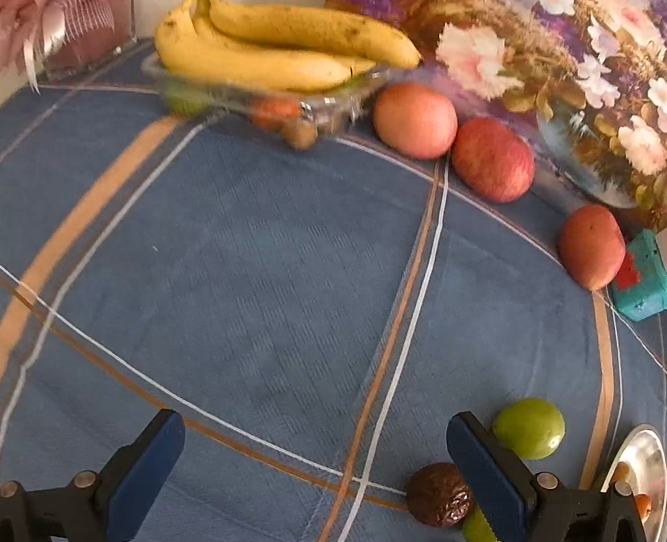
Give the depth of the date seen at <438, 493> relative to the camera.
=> The depth is 11.4 centimetres.
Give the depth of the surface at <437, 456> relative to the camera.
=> The depth is 14.4 centimetres.
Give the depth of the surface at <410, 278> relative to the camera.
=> The depth is 19.1 centimetres.
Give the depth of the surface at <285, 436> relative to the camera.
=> The depth is 13.4 centimetres.
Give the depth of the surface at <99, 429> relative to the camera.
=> The depth is 11.1 centimetres.
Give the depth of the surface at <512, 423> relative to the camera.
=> The depth is 14.1 centimetres.
